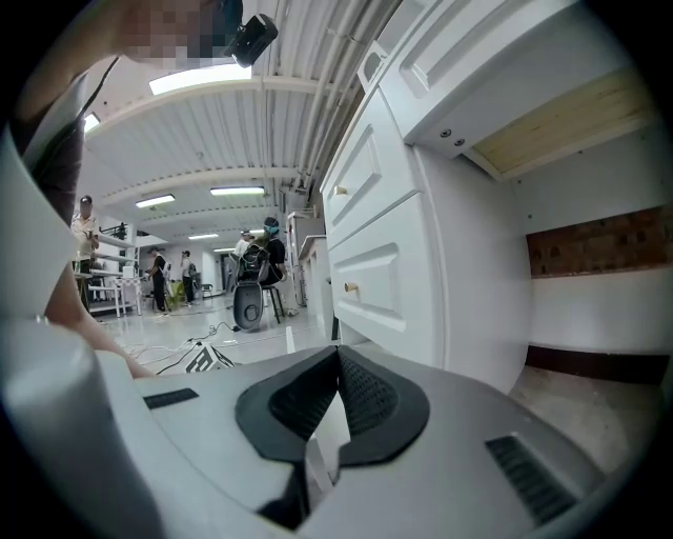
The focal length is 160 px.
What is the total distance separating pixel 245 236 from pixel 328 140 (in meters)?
2.52

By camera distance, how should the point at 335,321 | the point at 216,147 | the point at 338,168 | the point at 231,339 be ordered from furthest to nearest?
the point at 216,147
the point at 231,339
the point at 335,321
the point at 338,168

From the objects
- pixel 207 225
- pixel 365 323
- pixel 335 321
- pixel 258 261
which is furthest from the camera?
pixel 207 225

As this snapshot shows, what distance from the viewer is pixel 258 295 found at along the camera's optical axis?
4.768 feet

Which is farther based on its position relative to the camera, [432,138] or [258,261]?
[258,261]

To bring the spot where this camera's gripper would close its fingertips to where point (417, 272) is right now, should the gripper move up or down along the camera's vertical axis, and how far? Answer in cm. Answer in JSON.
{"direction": "up", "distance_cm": 4.9}

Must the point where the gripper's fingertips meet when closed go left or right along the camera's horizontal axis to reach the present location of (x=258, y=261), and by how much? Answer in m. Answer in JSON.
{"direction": "left", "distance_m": 0.798}

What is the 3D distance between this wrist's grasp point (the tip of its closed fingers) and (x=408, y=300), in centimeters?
12.7

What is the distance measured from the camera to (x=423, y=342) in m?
0.16

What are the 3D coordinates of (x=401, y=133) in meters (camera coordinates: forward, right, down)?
(0.156, 0.081, -0.171)

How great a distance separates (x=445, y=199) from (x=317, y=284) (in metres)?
1.12

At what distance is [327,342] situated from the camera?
1.05 meters

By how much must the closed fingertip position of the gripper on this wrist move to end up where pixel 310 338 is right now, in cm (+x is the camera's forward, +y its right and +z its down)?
(106.1, -19.7, 49.2)

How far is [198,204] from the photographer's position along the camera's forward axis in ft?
12.23

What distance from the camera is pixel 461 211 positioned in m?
0.17

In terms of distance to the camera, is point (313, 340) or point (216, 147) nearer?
point (313, 340)

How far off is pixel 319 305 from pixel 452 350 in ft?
3.69

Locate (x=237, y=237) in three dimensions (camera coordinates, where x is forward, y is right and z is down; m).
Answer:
(4.319, -3.034, -0.944)

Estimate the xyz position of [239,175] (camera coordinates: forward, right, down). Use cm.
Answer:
(296.7, -221.9, -211.6)

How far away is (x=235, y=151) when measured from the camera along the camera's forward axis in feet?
7.90

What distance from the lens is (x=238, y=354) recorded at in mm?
931

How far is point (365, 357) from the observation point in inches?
3.55

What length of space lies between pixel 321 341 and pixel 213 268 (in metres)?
4.81

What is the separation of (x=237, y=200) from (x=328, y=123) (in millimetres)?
3509

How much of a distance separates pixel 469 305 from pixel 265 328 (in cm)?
170.3

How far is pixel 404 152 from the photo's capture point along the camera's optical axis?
162mm

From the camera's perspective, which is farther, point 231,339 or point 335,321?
point 231,339
